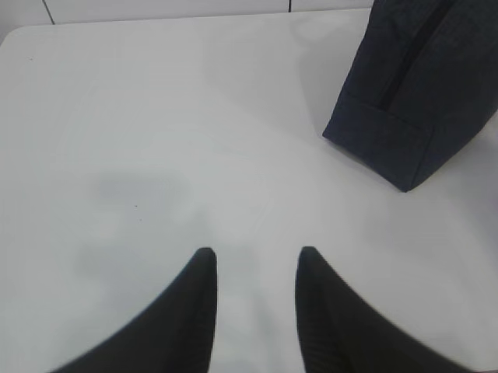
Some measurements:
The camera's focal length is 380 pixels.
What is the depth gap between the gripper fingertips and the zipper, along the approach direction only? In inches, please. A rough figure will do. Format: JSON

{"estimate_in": 10}

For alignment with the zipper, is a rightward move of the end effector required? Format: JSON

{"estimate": true}

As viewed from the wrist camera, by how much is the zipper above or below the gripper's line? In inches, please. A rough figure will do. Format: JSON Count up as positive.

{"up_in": 3}

